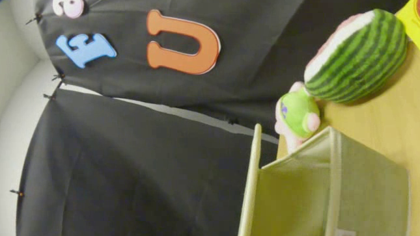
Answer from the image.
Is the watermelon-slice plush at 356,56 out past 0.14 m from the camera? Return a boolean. true
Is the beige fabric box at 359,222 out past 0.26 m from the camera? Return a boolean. false
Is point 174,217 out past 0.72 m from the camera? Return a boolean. true
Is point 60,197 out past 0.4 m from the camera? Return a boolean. true
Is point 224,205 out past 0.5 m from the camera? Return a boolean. true
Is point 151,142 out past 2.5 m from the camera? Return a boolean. false
